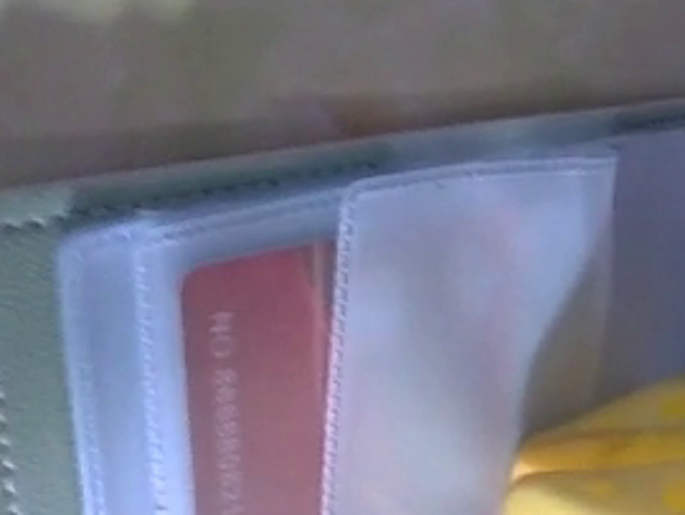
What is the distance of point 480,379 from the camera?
0.145 m

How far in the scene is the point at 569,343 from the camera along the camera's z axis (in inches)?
6.05

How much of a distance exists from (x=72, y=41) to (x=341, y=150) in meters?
0.037

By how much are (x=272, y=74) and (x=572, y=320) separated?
0.061 metres

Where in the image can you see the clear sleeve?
[442, 338]

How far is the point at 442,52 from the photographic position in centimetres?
14.0

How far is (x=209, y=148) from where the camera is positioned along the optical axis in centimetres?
12.4

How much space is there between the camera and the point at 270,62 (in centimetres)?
12.6

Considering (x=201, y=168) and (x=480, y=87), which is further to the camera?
(x=480, y=87)

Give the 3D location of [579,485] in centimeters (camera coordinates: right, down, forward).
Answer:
(3.3, 3.2, 13.5)

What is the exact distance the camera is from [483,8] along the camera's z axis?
0.464ft

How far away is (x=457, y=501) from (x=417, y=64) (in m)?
0.064

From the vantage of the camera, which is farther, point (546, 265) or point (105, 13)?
point (546, 265)

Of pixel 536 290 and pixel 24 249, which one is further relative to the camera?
pixel 536 290

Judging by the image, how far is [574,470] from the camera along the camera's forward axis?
0.461 ft

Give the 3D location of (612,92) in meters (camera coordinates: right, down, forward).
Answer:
(0.043, -0.026, 0.159)

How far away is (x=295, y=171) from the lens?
0.413 ft

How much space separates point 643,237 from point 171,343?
3.16 inches

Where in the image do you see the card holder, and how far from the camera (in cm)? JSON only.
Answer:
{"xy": [19, 440], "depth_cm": 11.2}
